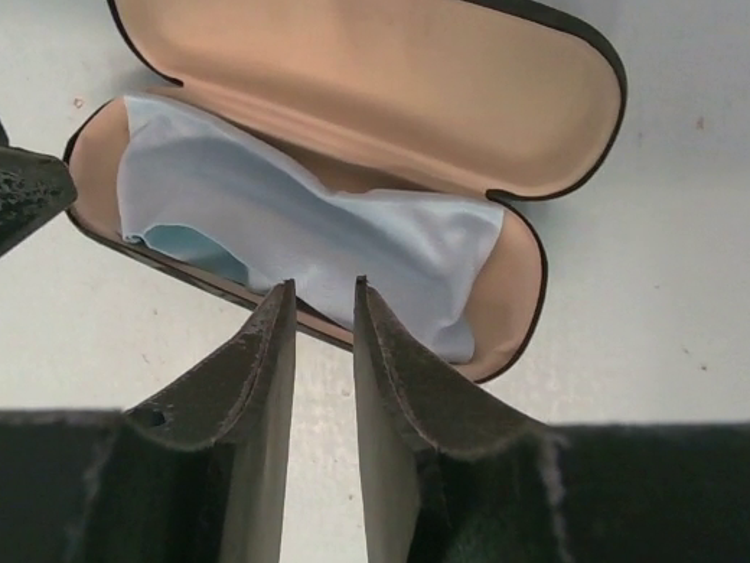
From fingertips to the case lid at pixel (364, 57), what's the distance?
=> approximately 7.7 cm
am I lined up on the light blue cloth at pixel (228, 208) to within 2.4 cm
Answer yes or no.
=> no
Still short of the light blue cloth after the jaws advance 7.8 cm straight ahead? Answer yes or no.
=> no
